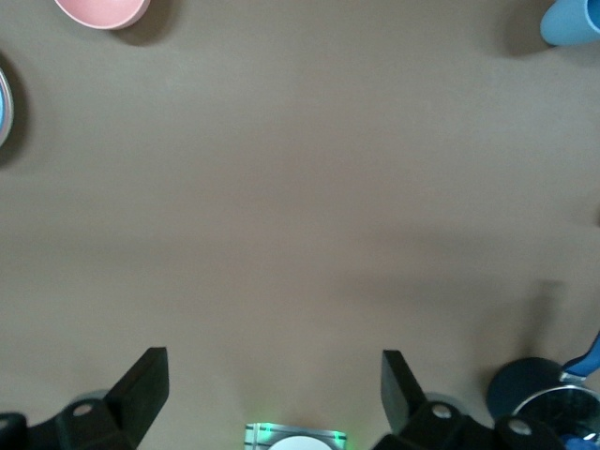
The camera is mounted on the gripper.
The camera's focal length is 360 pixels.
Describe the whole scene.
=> A mostly empty, plain grey-beige surface is seen from above, with several objects cut off at the edges of the view. A pink bowl-like item is at the top left, a light blue cup-like item at the top right, and a dark pot with a blue handle at the bottom right. Two black gripper fingers reach in from the bottom, with a greenish-lit object between them.
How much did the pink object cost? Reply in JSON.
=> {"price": null, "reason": "The photo can't show what it cost."}
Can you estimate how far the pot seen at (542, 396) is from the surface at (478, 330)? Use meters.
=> About 0.13m, straight-line.
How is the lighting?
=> Dim and uneven, with soft shadows
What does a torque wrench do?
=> It tightens a bolt or nut to a set amount of turning force.
